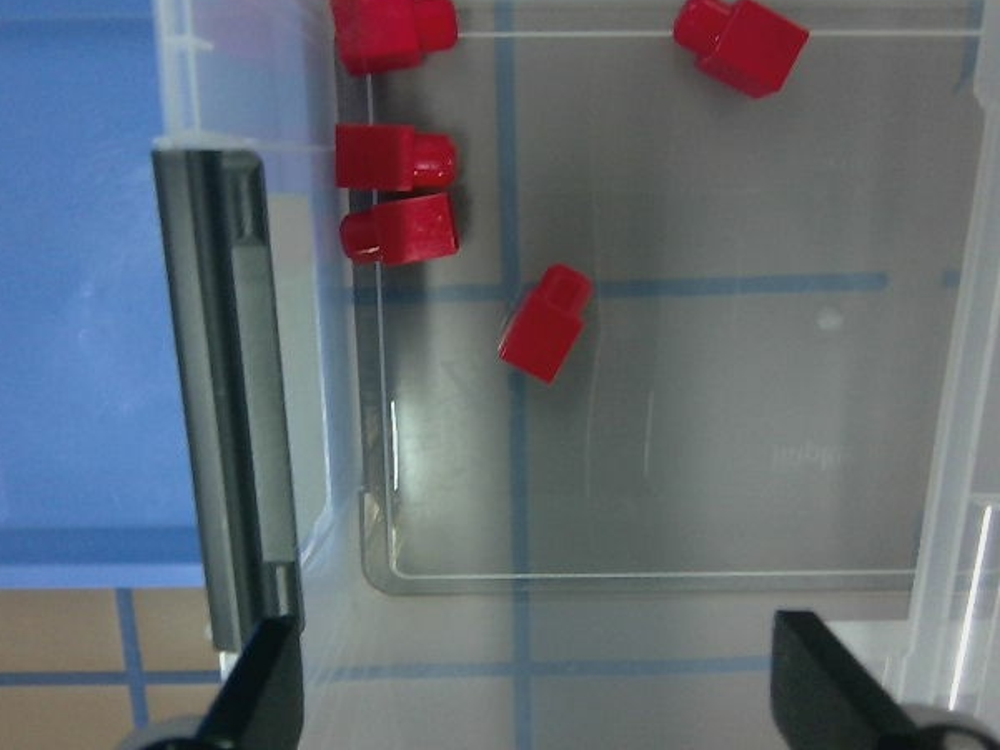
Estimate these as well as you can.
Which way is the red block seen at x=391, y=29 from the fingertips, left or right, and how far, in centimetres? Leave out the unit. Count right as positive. -5.1
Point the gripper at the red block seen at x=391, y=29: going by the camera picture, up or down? up
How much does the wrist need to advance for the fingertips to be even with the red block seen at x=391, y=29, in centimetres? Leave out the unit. 21.6
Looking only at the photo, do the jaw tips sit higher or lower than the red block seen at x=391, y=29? lower
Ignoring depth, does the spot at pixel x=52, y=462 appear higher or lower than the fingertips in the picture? higher
